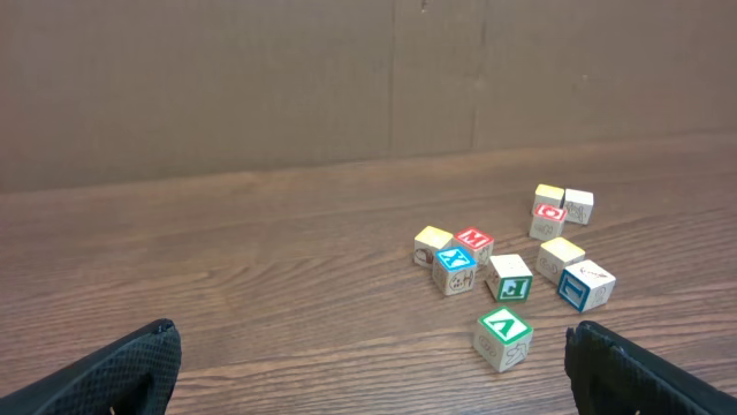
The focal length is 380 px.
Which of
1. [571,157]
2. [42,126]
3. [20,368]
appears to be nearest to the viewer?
[20,368]

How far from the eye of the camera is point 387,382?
271 mm

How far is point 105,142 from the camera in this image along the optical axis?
0.56 metres

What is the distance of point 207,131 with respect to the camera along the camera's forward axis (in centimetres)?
57.2

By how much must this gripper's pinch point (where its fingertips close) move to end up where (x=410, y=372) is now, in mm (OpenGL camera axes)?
(32, -89, -182)

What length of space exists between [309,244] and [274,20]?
0.32 metres

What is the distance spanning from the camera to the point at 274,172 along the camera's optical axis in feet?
1.95

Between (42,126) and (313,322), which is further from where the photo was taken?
(42,126)

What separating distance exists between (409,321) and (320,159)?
36.6cm

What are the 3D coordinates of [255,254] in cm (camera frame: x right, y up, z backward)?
(-12.5, -5.0, -40.9)

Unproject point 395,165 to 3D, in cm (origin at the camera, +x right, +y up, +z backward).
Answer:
(4.3, 7.0, -61.4)

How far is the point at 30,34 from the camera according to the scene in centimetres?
48.0

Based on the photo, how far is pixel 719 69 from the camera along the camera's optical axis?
2.208ft

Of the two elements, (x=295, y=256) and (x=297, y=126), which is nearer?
(x=295, y=256)

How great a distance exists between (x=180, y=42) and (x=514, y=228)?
19.94 inches

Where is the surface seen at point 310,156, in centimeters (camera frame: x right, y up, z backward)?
(-9.7, 8.6, -61.6)

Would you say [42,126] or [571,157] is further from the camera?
[571,157]

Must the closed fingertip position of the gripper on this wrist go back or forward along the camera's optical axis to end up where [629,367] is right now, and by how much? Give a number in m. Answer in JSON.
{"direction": "back", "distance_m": 0.027}

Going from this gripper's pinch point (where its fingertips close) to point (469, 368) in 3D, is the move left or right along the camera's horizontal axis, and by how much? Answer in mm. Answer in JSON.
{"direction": "right", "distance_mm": 76}

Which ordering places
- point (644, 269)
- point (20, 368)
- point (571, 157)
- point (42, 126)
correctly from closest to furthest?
point (20, 368), point (644, 269), point (42, 126), point (571, 157)

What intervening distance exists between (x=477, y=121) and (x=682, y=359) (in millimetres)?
444

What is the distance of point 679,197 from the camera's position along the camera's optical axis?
1.649ft

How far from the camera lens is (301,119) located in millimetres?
587

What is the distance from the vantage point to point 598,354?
0.07 meters

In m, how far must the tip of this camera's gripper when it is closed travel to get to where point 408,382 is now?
0.20

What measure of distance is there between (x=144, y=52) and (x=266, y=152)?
0.21 m

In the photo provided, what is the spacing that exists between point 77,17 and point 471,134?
0.59 meters
